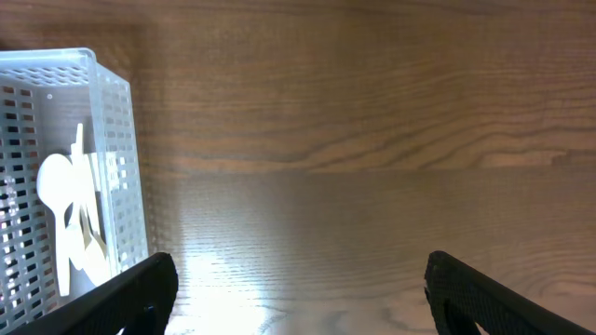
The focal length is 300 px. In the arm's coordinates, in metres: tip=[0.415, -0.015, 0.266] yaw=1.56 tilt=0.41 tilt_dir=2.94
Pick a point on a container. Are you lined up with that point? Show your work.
Container: pixel (62, 92)
Where the gripper would land: (277, 188)
Gap right in the image ≈ -0.247 m
Gap up in the image ≈ 0.109 m
Image right, in the arm's axes = (cos(yaw), sin(yaw)) = (cos(1.56), sin(1.56)) = (0.011, 1.000)
Image up, in the arm's axes = (-sin(yaw), cos(yaw)) = (-1.000, 0.011)
Move = gap right · image right + gap up · image up = -0.247 · (0.011, 1.000) + 0.109 · (-1.000, 0.011) = (-0.112, -0.246) m
Goal = tip + move = (0.415, -0.015) + (-0.112, -0.246) = (0.303, -0.261) m
Length of the move = √((-0.112)² + (-0.246)²) = 0.270 m
Lined up (within 0.02 m)? 0.270 ≥ 0.02, so no
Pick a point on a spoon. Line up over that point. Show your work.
Spoon: pixel (54, 176)
Where the gripper would land: (277, 188)
Gap right in the image ≈ -0.254 m
Gap up in the image ≈ 0.013 m
Image right, in the arm's axes = (cos(yaw), sin(yaw)) = (cos(1.56), sin(1.56)) = (0.011, 1.000)
Image up, in the arm's axes = (-sin(yaw), cos(yaw)) = (-1.000, 0.011)
Move = gap right · image right + gap up · image up = -0.254 · (0.011, 1.000) + 0.013 · (-1.000, 0.011) = (-0.016, -0.254) m
Goal = tip + move = (0.415, -0.015) + (-0.016, -0.254) = (0.399, -0.269) m
Length of the move = √((-0.016)² + (-0.254)²) = 0.255 m
Lined up to begin with (within 0.02 m)? 0.255 ≥ 0.02, so no
